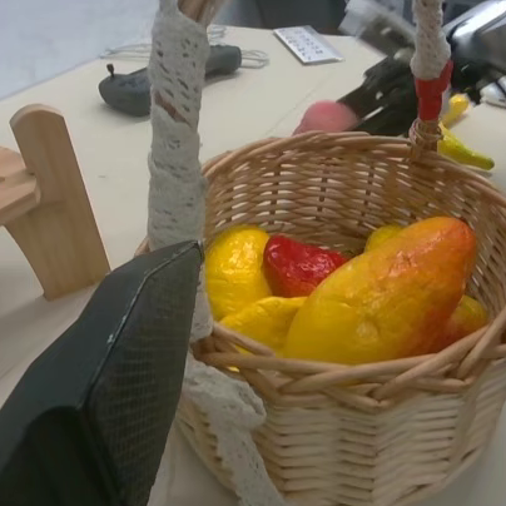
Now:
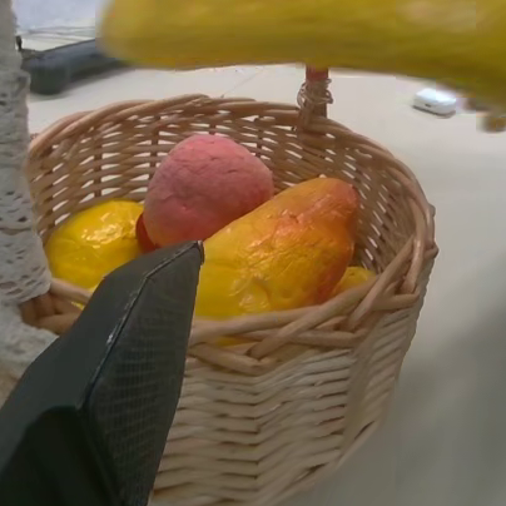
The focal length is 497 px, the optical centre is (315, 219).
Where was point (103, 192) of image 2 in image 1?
[233, 217]
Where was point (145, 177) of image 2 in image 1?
[268, 203]
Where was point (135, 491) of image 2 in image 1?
on the gripper
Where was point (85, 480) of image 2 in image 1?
on the gripper
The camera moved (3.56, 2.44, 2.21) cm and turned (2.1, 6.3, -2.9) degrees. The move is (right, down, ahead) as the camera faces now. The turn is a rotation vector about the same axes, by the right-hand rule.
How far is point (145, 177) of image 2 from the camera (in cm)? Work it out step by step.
Same point in image 1: (268, 203)
Lens distortion: small
With the camera's turn undone = (268, 203) rotated by (-2.1, -6.3, 2.9) degrees = (213, 217)
Parallax in x = 213 - 145 = 68 px
Pixels from centre = 213 - 315 = -102 px
Depth = (focal length * move right - pixels from centre * move ahead) / parallax = (497 * 3.56 - (-102) * 2.21) / 68 = (1769.32 - (-225.42)) / 68 = 1994.74 / 68 = 29.3 cm
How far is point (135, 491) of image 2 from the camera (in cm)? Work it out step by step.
Same point in image 1: it moves with the camera, so can't triangulate
Estimated depth ~ 6.5 cm
